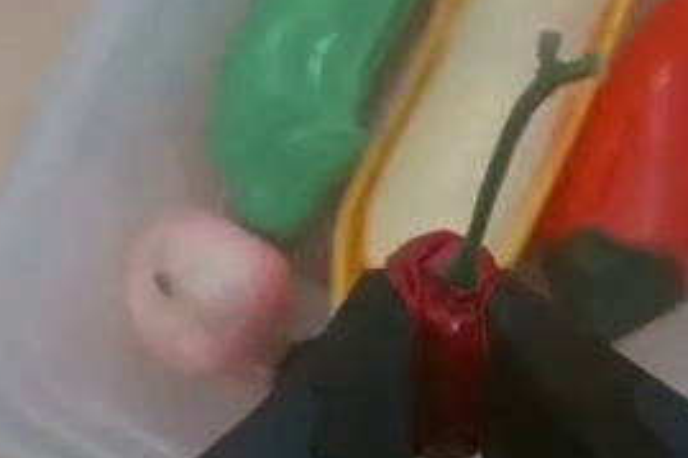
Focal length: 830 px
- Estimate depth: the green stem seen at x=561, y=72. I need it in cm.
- Around 14.1 centimeters
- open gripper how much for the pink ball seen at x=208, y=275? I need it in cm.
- Around 3.0 centimeters
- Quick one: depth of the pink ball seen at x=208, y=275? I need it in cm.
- Around 14.7 centimeters
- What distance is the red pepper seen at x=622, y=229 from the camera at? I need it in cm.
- Around 15.3 centimeters
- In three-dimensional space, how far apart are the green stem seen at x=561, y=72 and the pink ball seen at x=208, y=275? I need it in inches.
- Around 2.8 inches
